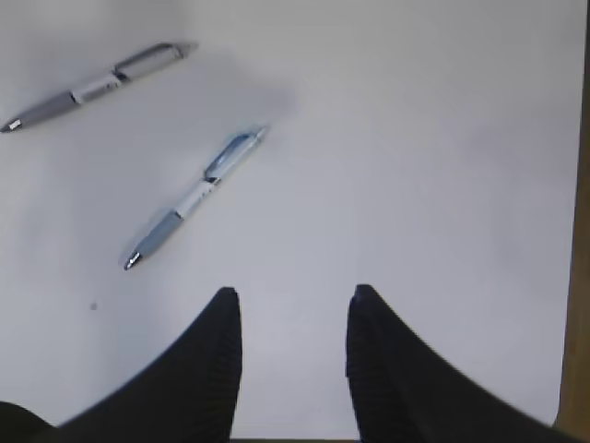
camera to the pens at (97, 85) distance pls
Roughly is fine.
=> 33cm
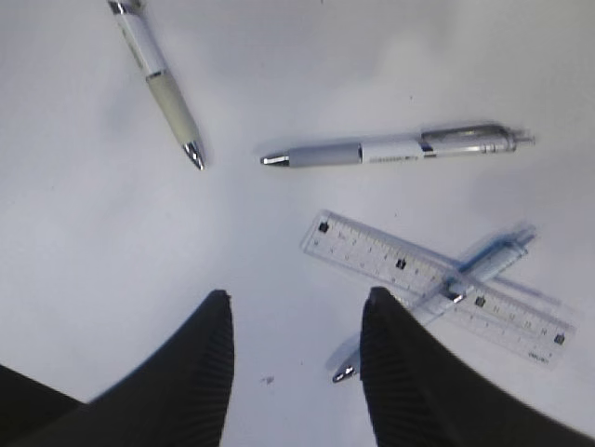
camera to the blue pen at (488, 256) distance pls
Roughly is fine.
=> 27cm
